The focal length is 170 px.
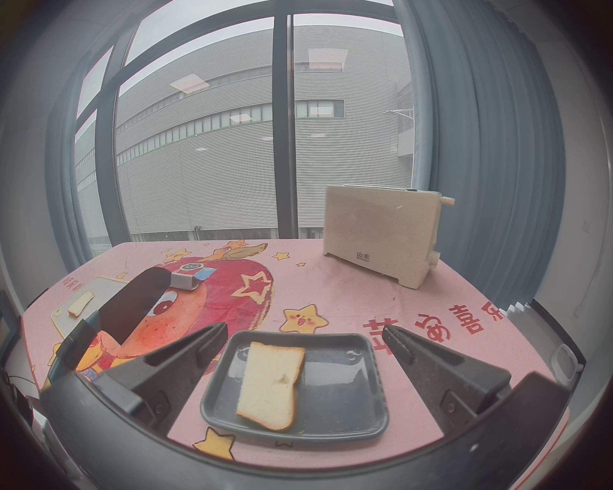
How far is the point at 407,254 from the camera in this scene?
249 mm

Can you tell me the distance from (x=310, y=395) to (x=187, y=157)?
1.162 m

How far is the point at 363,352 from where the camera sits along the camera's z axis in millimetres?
155

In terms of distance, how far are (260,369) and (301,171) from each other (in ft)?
2.592

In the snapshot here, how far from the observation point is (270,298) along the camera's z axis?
0.252 metres

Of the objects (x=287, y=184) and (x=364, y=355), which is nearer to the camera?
(x=364, y=355)

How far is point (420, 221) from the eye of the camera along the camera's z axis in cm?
22.2

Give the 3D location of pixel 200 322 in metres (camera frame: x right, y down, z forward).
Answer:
(-0.148, 0.107, 0.198)

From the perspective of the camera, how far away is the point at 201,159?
78.5 centimetres

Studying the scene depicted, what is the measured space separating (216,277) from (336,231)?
0.861 feet

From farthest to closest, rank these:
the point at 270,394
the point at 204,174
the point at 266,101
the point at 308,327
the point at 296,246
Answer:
the point at 204,174, the point at 266,101, the point at 296,246, the point at 308,327, the point at 270,394

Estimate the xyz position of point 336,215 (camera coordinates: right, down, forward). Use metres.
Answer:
(0.064, -0.062, 0.332)

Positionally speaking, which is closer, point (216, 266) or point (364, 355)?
point (364, 355)

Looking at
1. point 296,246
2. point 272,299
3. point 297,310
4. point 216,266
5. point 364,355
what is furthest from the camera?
point 296,246

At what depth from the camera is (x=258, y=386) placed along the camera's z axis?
0.121 metres

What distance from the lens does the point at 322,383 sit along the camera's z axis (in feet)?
0.424

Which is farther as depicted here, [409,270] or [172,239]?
[172,239]

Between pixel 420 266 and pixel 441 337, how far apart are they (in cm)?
11.6

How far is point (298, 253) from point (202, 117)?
0.961 m

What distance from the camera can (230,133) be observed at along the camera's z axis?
72.8cm

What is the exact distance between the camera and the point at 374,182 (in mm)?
776

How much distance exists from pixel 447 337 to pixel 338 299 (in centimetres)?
16.4

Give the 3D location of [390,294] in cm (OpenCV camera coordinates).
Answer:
(13.8, 7.9, 24.7)
